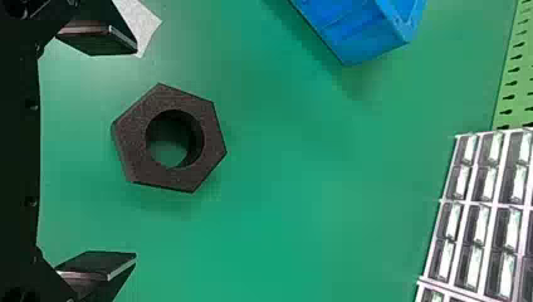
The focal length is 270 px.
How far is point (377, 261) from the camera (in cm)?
43.8
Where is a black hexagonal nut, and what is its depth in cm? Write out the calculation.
Pixel: (169, 103)
Edge pixels: (112, 127), (226, 147)
Apparent span = sqrt((226 - 112)^2 + (147 - 127)^2) = 116 px
Real span ≈ 9.4 cm
Depth = focal length * real span / apparent span = 270 * 9.4 / 116 = 21.9 cm
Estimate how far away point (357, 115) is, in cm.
43.3
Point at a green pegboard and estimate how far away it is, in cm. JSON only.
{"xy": [513, 115], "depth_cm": 68.6}
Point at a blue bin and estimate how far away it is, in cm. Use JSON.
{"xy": [365, 28], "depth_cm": 34.5}
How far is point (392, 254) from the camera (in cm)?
46.0
